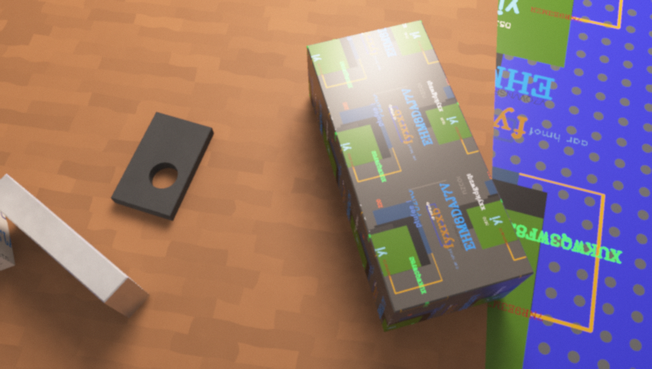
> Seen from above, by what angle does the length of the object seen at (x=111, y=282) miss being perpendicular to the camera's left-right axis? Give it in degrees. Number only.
52
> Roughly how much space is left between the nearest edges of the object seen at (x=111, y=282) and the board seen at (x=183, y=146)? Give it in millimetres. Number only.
34
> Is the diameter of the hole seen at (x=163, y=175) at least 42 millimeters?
No
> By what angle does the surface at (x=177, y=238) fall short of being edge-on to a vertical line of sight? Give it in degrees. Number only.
90
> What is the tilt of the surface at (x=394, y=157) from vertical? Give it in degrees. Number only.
90
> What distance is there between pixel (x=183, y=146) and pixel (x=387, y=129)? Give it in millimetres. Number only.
164
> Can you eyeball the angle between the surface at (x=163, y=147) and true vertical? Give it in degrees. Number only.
90
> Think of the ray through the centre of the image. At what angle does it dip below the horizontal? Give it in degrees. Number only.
65
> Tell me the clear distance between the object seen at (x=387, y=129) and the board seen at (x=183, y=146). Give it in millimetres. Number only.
83
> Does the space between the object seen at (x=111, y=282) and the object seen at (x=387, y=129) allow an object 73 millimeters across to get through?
Yes
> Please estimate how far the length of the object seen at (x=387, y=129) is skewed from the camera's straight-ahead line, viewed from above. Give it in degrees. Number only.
15
